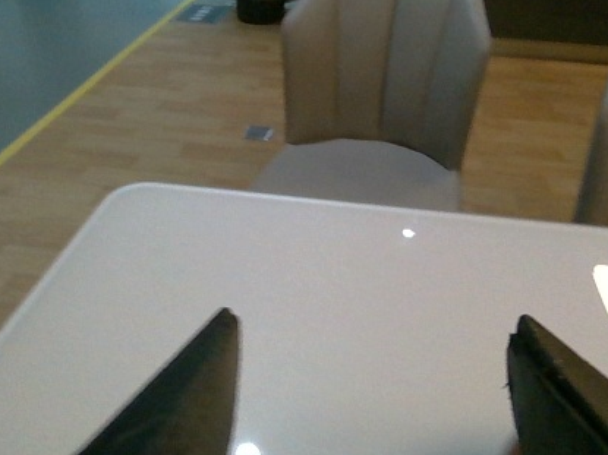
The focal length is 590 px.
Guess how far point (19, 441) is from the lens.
46.9cm
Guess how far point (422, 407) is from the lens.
49.8cm
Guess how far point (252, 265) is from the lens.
65.4cm
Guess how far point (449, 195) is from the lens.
130.4cm
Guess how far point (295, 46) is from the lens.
133.3cm
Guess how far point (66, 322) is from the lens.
57.4cm
